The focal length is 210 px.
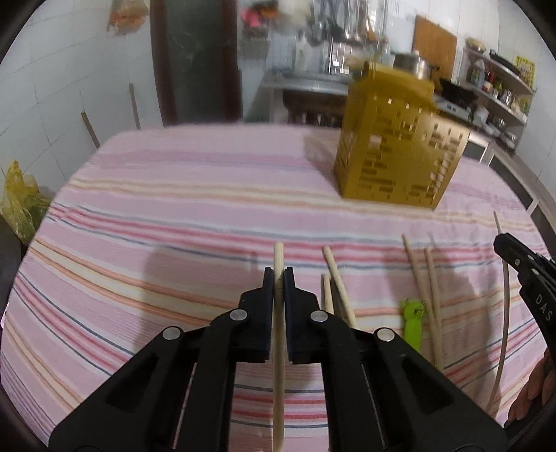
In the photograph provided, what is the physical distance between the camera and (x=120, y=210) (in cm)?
21.7

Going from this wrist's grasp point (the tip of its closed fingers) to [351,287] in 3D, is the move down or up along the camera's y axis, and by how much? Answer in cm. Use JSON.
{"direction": "down", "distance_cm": 2.2}

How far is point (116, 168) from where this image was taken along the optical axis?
279 millimetres

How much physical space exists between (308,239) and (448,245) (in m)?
0.181

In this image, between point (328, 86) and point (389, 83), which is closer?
point (389, 83)

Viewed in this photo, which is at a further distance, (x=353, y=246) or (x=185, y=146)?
(x=185, y=146)

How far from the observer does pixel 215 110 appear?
4.589 ft

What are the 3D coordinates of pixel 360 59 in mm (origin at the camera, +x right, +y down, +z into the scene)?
(549, -1075, 1044)

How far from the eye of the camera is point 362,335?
0.064 m

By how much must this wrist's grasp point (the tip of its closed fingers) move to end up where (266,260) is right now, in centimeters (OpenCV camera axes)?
(-1.0, -0.1, 5.8)

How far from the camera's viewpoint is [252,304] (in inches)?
3.27

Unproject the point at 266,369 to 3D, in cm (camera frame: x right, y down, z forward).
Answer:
(-0.8, 10.3, 12.5)

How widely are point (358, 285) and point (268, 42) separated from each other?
1489 millimetres

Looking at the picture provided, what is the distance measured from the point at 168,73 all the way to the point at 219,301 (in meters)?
1.678

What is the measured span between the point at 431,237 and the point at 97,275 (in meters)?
0.374

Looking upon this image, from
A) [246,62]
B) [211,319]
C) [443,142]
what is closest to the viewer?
[211,319]

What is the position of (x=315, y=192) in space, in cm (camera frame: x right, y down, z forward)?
(4.5, -3.5, 25.6)

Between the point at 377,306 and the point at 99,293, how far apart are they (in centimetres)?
25.7

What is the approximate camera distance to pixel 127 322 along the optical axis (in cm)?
13.3

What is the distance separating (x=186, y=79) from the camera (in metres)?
1.195

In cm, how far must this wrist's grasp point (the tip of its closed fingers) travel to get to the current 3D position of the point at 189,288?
8.4

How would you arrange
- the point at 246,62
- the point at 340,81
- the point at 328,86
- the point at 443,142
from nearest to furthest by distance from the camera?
the point at 443,142 < the point at 328,86 < the point at 340,81 < the point at 246,62

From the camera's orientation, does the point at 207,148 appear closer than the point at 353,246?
No

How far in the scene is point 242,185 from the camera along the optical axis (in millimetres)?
257

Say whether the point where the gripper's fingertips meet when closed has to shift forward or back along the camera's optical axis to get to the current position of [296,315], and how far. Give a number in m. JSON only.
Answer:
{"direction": "back", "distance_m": 0.055}

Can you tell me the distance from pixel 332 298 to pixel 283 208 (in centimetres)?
11.1

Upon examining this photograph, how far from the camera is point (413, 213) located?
240 mm
